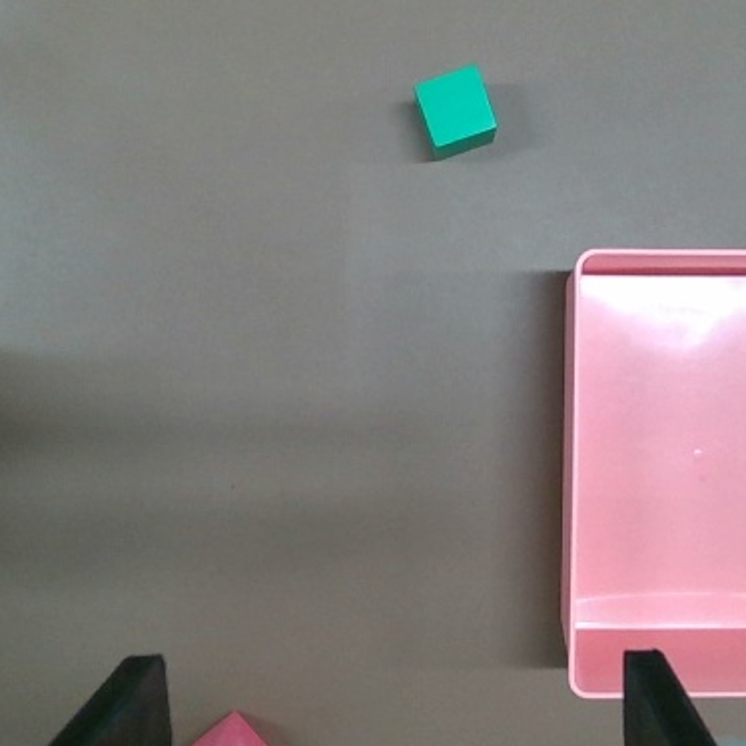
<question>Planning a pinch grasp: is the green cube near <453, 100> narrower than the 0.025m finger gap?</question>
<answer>No</answer>
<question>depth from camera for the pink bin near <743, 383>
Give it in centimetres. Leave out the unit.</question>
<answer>63.0</answer>
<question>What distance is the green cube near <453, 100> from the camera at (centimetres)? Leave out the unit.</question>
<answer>56.7</answer>
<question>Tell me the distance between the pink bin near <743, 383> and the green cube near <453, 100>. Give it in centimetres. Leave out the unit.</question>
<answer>32.2</answer>
